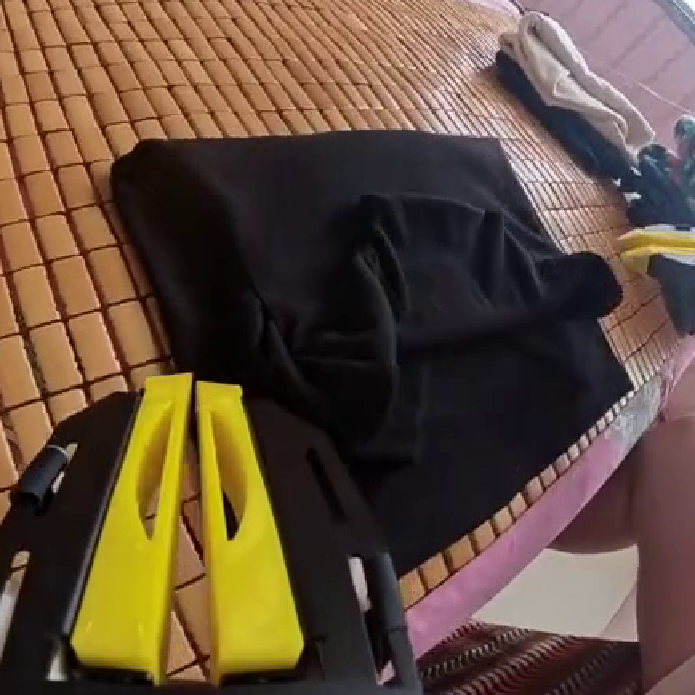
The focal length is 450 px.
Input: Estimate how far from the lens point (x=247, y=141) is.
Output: 0.311 m.
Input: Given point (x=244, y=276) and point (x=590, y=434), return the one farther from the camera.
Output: Point (x=590, y=434).
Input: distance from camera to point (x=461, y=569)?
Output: 0.288 m.
